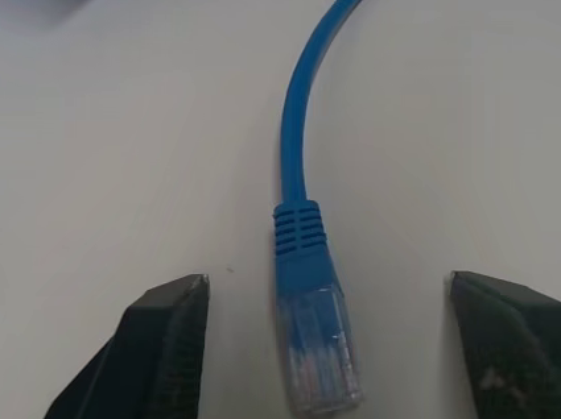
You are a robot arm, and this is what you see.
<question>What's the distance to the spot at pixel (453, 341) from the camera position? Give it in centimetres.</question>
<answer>Depth: 9.7 centimetres.</answer>
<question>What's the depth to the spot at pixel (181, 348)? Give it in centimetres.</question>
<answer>Estimated at 8.5 centimetres.</answer>
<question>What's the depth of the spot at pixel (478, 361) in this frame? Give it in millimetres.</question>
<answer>Maybe 90 millimetres.</answer>
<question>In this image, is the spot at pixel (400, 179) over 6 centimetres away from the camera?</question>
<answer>yes</answer>
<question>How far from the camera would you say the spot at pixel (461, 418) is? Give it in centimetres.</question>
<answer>8.9 centimetres from the camera.</answer>
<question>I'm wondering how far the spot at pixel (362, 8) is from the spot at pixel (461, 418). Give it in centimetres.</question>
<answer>Somewhere around 11.4 centimetres.</answer>
